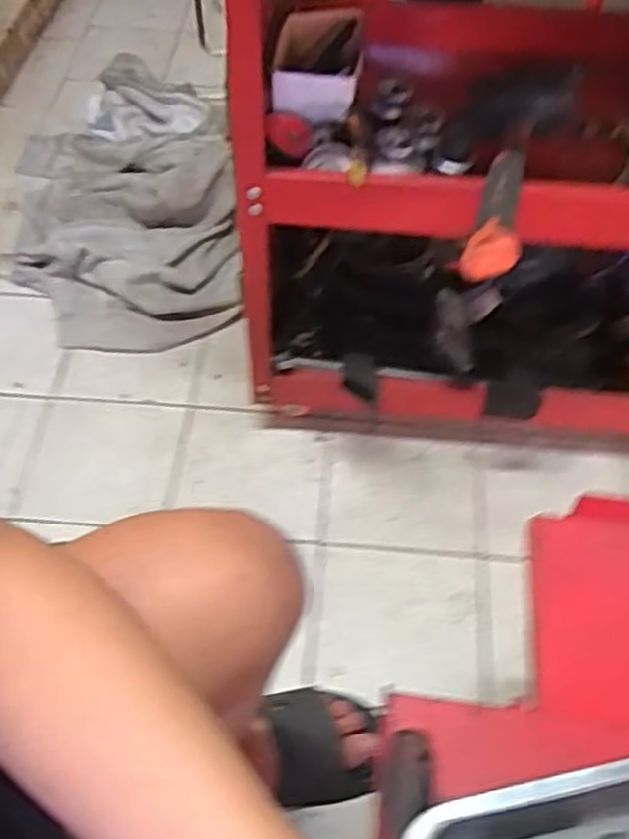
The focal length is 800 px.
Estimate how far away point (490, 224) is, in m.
0.669
